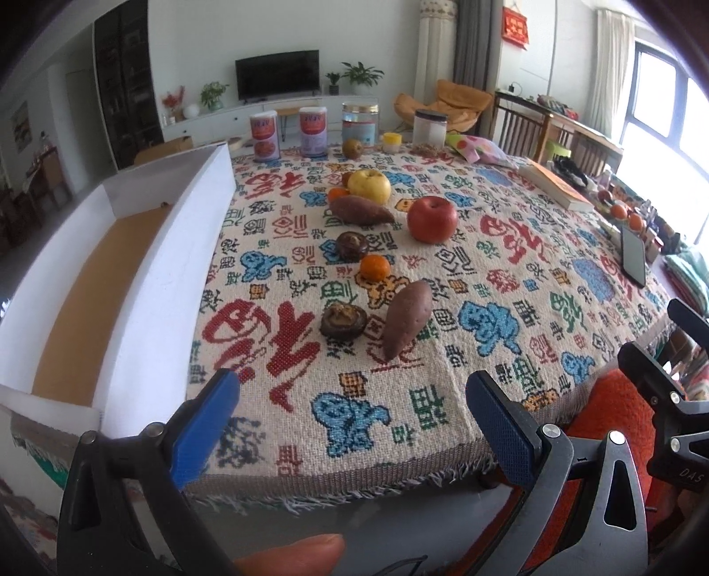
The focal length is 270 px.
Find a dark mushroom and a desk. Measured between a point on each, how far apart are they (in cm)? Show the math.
Dark mushroom: at (344, 321), depth ≈ 23.9 cm
Desk: at (510, 350), depth ≈ 24.2 cm
Offset across the image ≈ 17.2 cm
Depth offset = 24.2 - 23.9 = 0.3 cm
Total distance = sqrt(offset across the image^2 + depth offset^2) = sqrt(17.2^2 + 0.3^2) = 17.2 cm
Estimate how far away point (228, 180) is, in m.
0.425
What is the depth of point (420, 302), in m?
0.241
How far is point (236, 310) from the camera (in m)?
0.275
